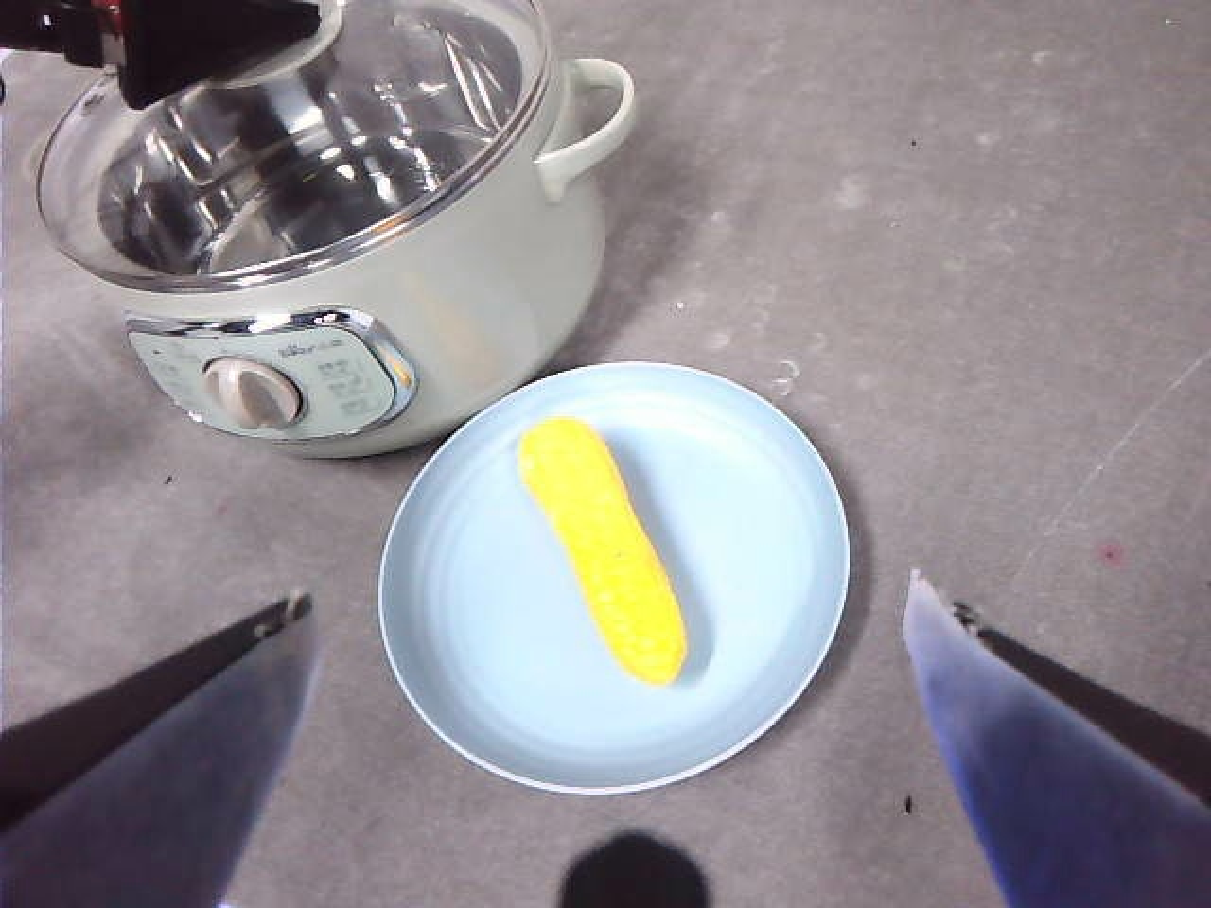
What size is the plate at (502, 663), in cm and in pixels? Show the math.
Actual size ≈ 19.7 cm
Edge pixels: (381, 578), (846, 578)
Apparent size = 846 - 381 = 465 px
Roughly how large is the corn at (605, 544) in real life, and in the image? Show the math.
Actual size ≈ 12.6 cm
Edge pixels: (544, 422), (673, 677)
Apparent size = sqrt((673 - 544)^2 + (677 - 422)^2) = 286 px
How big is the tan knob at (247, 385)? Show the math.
Actual size ≈ 3.9 cm
Edge pixels: (220, 358), (287, 425)
Apparent size = sqrt((287 - 220)^2 + (425 - 358)^2) = 95 px
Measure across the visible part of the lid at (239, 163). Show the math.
Actual size ≈ 22.9 cm
Edge pixels: (49, 228), (545, 59)
Apparent size = sqrt((545 - 49)^2 + (228 - 59)^2) = 524 px
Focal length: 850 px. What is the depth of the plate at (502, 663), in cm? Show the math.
Depth = focal length * actual size / apparent size = 850 * 19.7 / 465 = 36.0 cm
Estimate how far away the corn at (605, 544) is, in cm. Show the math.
Depth = focal length * actual size / apparent size = 850 * 12.6 / 286 = 37.4 cm
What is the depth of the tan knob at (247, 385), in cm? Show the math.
Depth = focal length * actual size / apparent size = 850 * 3.9 / 95 = 34.9 cm
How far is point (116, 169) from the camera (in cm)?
41.4
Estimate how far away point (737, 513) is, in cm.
38.2
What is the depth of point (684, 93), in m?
0.574
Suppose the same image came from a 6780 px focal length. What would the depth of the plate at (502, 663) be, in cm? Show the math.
Depth = focal length * actual size / apparent size = 6780 * 19.7 / 465 = 287.2 cm
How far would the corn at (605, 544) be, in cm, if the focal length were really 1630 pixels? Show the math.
Depth = focal length * actual size / apparent size = 1630 * 12.6 / 286 = 71.8 cm
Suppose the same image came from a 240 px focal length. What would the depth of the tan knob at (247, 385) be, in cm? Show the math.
Depth = focal length * actual size / apparent size = 240 * 3.9 / 95 = 9.9 cm
